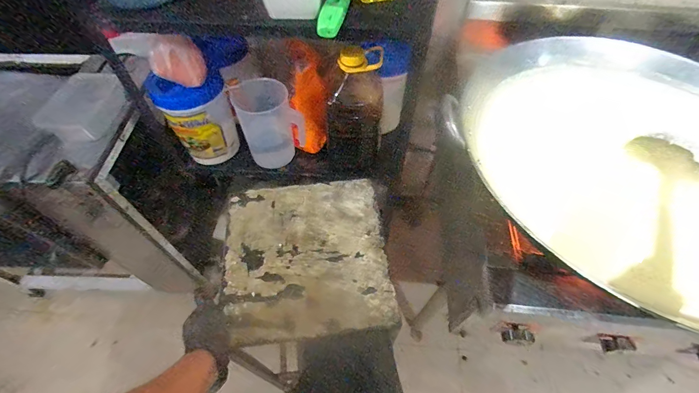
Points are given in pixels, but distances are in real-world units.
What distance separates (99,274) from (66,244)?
452 mm

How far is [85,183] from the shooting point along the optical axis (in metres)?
0.696

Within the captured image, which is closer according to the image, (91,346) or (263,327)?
(263,327)

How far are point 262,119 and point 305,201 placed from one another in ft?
0.994

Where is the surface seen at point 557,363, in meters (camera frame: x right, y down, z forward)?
(0.684, 0.552, 1.081)

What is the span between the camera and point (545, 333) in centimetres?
110.3

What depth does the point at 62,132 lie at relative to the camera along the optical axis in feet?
2.341

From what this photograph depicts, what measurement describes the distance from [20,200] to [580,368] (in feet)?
5.261

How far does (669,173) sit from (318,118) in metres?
0.694

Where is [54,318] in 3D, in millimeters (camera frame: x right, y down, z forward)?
(-1129, 467, 1258)

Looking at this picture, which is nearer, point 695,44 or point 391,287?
point 391,287

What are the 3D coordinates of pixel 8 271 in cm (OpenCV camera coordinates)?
(-128.9, 28.5, 124.2)

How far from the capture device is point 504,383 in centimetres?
109.2

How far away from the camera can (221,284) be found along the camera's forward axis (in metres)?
0.560

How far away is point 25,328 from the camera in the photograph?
1218mm

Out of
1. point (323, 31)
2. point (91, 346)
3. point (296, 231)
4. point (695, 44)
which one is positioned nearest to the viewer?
point (323, 31)

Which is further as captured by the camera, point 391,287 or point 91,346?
point 91,346

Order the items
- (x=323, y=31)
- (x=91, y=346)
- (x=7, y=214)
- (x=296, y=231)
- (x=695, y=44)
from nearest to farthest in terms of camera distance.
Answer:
1. (x=323, y=31)
2. (x=296, y=231)
3. (x=7, y=214)
4. (x=695, y=44)
5. (x=91, y=346)

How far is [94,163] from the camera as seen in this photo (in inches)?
28.03

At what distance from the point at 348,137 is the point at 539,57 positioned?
441 mm

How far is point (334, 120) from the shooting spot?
83.3 centimetres

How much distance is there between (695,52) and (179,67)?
4.162 ft

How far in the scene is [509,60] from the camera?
64.2 centimetres
